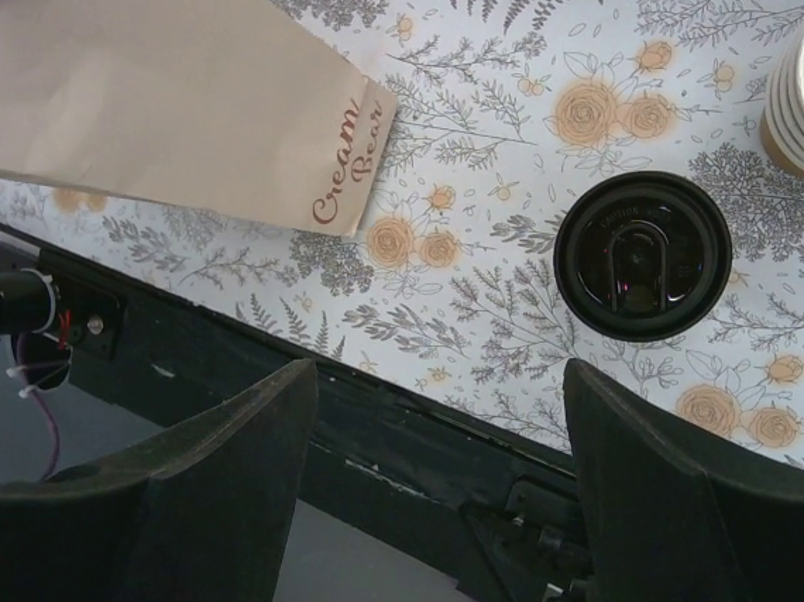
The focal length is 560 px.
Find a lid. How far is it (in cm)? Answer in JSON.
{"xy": [645, 238], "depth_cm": 27.7}
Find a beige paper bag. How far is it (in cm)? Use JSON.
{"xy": [153, 82], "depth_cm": 23.4}
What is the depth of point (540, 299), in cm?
40.3
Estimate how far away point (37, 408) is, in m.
0.591
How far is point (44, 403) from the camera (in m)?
0.588
